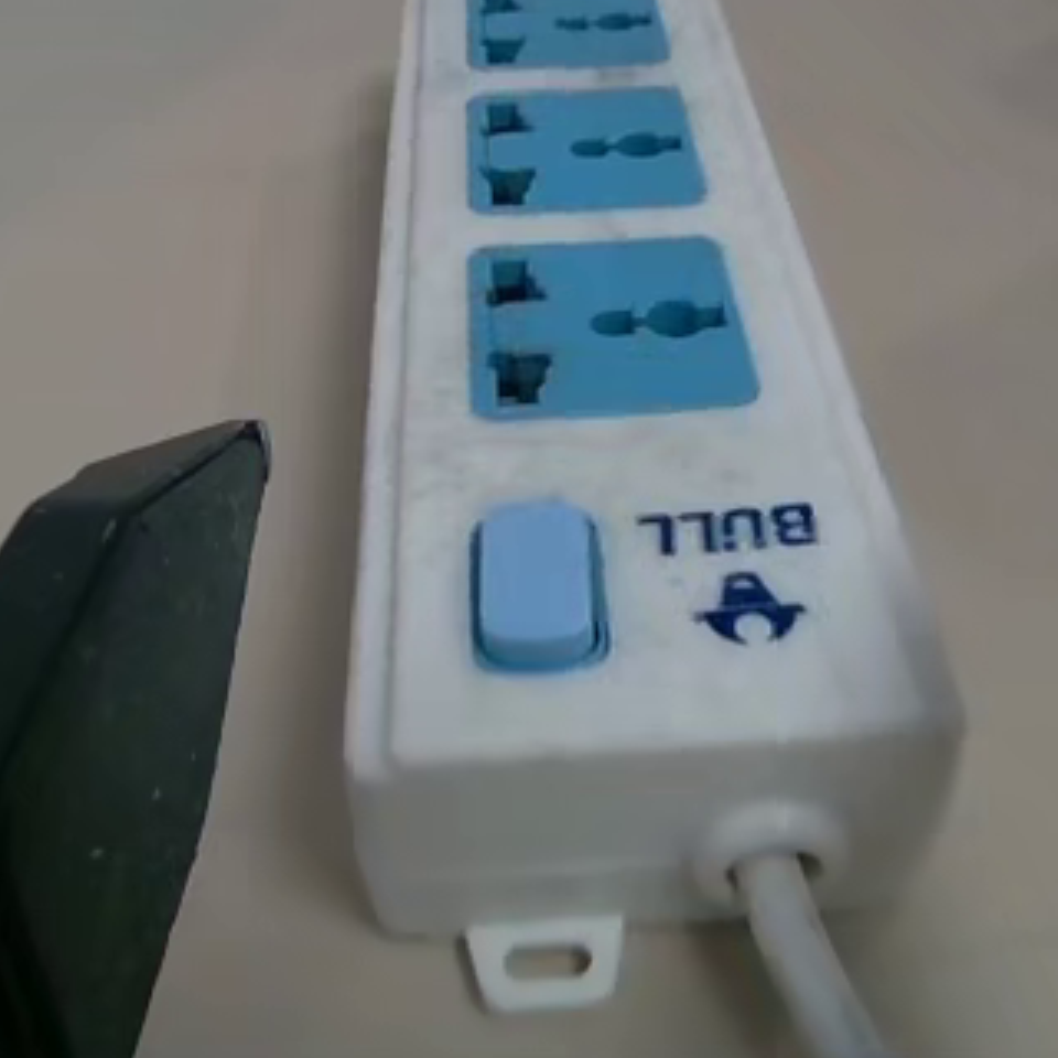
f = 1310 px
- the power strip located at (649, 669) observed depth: 11cm
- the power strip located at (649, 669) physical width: 6cm
